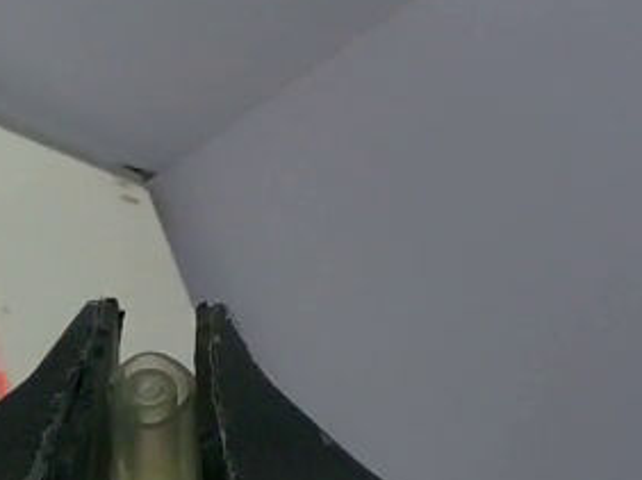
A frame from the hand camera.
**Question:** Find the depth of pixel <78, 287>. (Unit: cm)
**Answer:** about 71.8cm

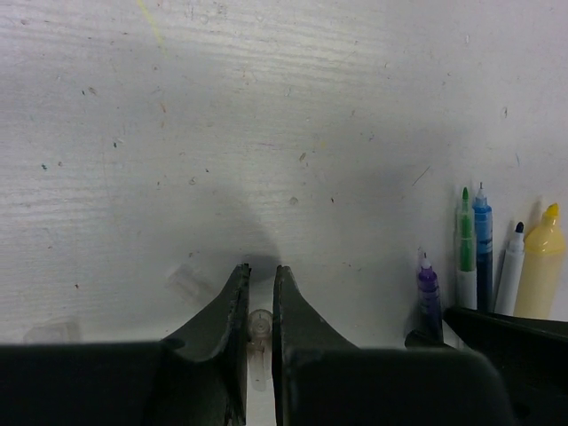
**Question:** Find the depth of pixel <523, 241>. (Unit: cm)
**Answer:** about 18.8cm

